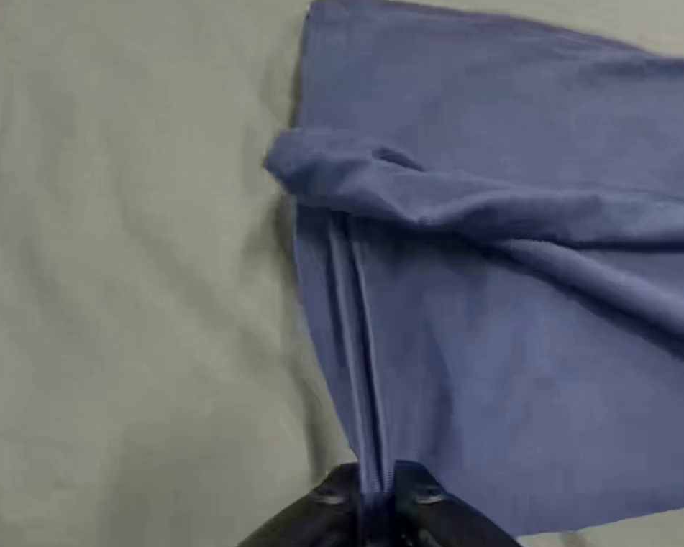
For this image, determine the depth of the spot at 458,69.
Roughly 21.0 cm.
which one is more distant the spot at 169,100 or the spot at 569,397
the spot at 169,100
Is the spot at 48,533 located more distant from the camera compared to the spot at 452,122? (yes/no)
no
